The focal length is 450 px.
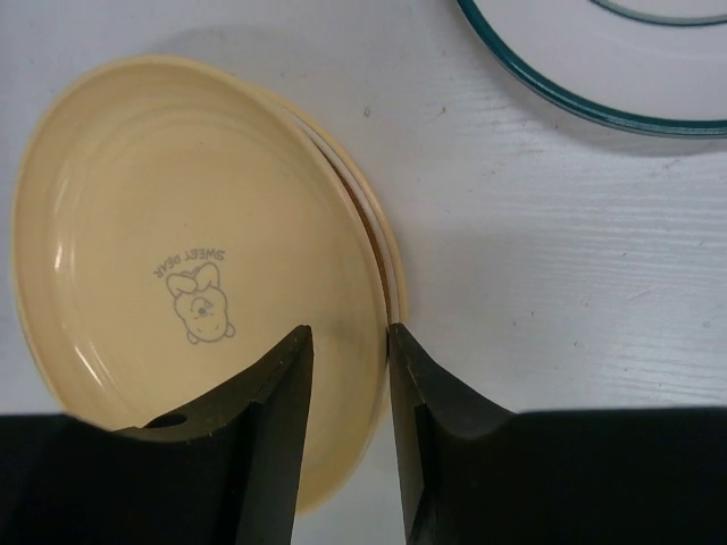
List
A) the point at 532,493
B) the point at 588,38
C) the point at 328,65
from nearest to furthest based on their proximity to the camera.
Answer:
1. the point at 532,493
2. the point at 588,38
3. the point at 328,65

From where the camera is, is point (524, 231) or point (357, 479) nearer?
point (524, 231)

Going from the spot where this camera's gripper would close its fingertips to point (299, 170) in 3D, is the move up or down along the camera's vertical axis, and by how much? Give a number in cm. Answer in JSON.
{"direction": "up", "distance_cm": 6.2}

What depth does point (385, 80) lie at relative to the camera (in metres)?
0.184

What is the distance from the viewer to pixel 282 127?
17.2 centimetres

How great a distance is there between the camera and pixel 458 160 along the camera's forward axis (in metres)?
0.182

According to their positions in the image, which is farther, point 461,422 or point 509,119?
point 509,119

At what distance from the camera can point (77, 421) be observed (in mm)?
36

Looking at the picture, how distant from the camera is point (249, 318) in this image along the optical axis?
20.9 cm

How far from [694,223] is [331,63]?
15.4 cm

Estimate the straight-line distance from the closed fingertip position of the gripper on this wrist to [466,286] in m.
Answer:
0.066

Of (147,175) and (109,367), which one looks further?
(109,367)

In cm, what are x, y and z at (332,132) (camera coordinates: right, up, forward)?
(-1.5, 6.2, 19.5)

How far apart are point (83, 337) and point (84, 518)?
23.7 cm

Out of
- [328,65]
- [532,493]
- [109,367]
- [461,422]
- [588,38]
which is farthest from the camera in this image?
[109,367]

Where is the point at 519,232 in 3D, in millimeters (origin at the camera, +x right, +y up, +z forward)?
(62, 17, 180)

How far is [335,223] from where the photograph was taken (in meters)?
0.184

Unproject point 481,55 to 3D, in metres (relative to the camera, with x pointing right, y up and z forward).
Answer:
(0.044, 0.084, 0.171)

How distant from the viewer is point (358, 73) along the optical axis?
0.186m

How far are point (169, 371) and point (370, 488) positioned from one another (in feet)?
0.391

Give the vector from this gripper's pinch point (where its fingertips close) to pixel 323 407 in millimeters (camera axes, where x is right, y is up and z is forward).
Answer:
(-14, -39, 51)

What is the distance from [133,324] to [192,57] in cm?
13.4

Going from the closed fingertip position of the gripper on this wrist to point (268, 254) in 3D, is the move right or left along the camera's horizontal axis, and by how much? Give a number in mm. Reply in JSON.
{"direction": "left", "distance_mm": 38}

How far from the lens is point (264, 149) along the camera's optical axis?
0.605 ft

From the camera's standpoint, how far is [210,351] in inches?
8.62

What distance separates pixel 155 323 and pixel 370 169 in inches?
5.23

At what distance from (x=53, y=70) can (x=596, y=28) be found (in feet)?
0.848
